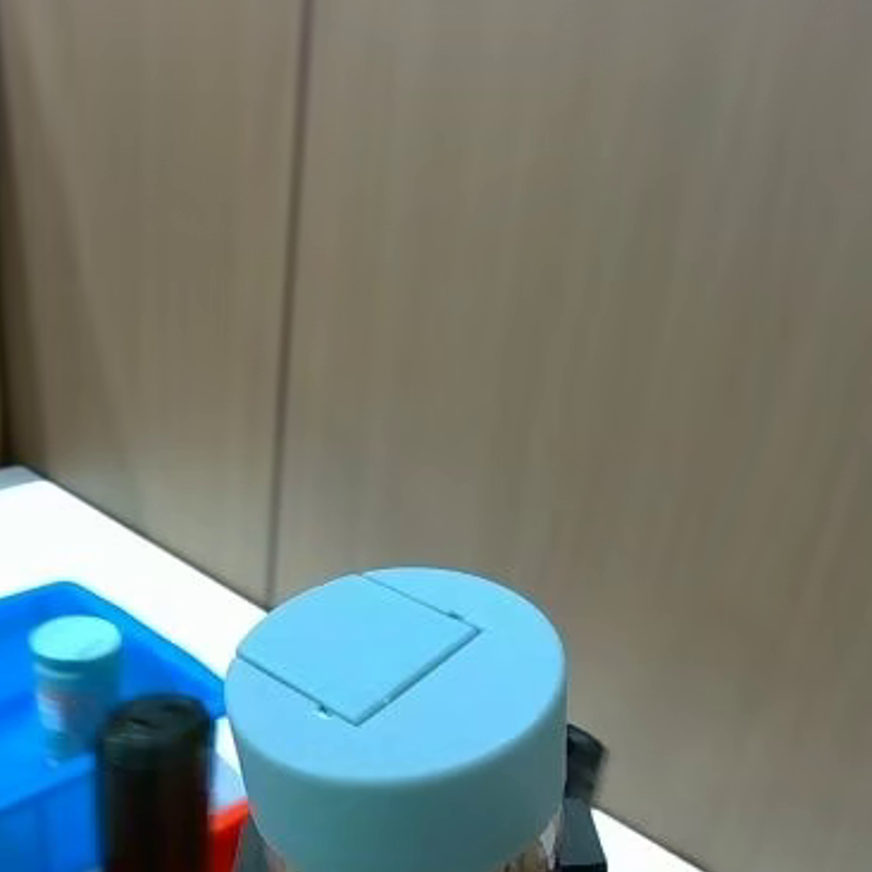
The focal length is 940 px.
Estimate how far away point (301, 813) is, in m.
0.118
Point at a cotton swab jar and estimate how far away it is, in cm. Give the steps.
Location: (391, 696)
Edge pixels: (252, 815), (561, 797)
Apparent size = sqrt((561 - 252)**2 + (815 - 797)**2) = 310 px
Physical size ~ 4.3 cm
Depth = focal length * physical size / apparent size = 940 * 4.3 / 310 = 13.0 cm
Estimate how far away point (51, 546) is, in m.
0.805
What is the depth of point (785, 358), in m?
0.432
